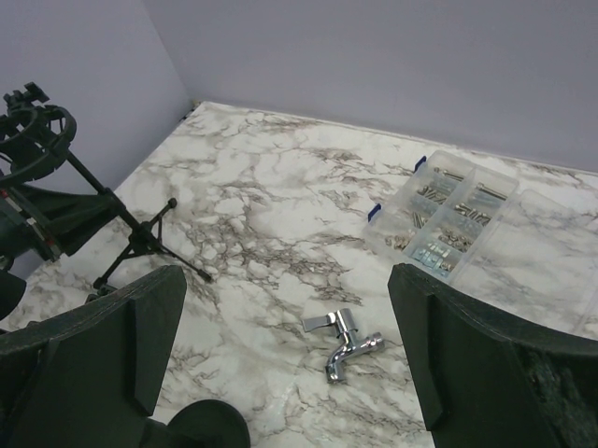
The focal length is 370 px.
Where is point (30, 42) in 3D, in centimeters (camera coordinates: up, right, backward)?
(29.7, -43.9, -58.7)

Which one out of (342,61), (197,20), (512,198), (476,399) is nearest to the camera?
(476,399)

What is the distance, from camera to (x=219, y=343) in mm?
495

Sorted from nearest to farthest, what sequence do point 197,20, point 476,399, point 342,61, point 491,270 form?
point 476,399 < point 491,270 < point 342,61 < point 197,20

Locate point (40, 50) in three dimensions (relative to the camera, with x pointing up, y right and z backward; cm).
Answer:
(29.1, -43.3, -60.1)

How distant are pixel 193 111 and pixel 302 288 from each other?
1.806 feet

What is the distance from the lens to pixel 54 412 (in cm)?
7.2

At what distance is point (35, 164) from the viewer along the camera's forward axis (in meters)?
0.30

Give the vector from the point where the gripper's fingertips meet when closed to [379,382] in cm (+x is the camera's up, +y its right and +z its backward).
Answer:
(-16.3, 9.8, -27.8)

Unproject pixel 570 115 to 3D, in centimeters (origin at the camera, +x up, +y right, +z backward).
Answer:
(15.4, 37.4, -50.4)

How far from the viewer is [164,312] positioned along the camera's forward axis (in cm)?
12.9

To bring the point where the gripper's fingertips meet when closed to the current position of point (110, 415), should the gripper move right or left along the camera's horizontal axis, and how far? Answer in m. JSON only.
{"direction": "left", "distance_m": 0.042}

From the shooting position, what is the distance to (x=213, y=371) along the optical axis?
475 millimetres

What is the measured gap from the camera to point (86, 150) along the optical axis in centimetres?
71.1

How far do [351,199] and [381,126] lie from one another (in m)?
0.18

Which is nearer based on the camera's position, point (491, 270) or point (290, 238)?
point (491, 270)

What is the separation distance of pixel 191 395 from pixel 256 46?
23.54 inches

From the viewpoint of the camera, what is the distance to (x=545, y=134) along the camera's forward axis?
0.54 m

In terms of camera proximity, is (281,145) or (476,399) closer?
(476,399)

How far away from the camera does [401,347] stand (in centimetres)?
44.6

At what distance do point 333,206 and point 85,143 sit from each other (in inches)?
19.67

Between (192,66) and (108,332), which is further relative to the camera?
(192,66)

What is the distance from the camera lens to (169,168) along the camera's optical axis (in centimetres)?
74.4

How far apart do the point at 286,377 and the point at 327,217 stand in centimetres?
25.0

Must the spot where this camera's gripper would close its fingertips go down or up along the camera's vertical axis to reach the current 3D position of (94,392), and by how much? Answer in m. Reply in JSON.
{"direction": "down", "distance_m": 0.019}

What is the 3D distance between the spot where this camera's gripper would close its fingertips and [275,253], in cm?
41.9

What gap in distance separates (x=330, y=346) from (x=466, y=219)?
0.863ft
